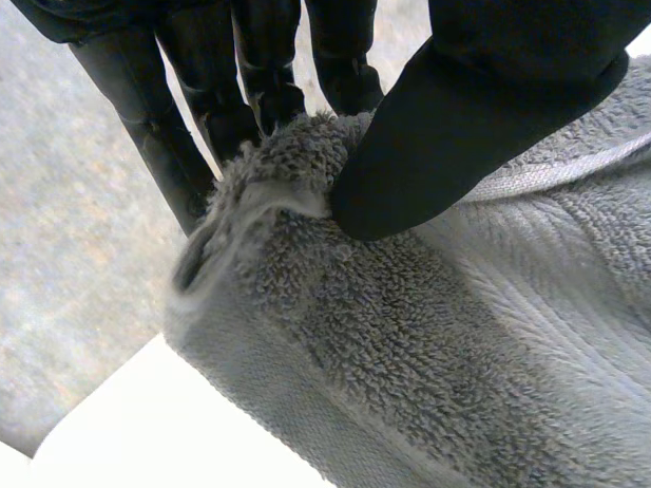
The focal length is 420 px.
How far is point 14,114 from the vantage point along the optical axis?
494 millimetres

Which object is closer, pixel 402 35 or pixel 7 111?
pixel 7 111

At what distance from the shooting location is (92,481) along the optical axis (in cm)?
44.6

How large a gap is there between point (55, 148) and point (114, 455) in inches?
14.94

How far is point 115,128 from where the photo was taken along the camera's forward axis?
55.0cm

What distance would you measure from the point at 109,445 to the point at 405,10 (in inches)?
31.54

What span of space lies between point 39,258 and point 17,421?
23.3cm

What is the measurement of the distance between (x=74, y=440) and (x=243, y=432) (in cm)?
29.6

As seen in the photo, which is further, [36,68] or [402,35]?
[402,35]

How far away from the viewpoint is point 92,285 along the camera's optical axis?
1.883 feet

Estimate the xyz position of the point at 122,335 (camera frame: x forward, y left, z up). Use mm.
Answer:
(608, 300, -135)

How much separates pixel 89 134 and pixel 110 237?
0.138m

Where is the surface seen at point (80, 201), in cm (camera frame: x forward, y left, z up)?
(54.7, 32.5, 5.7)

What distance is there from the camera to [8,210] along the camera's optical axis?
0.511 m

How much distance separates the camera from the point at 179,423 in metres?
0.443

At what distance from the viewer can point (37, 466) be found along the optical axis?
529 mm

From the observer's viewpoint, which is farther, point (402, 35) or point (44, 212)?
point (402, 35)

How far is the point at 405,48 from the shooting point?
745 millimetres

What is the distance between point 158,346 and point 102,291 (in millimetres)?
112

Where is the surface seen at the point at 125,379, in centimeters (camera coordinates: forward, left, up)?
(58.0, 28.4, -19.2)

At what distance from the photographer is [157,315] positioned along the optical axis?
0.627m
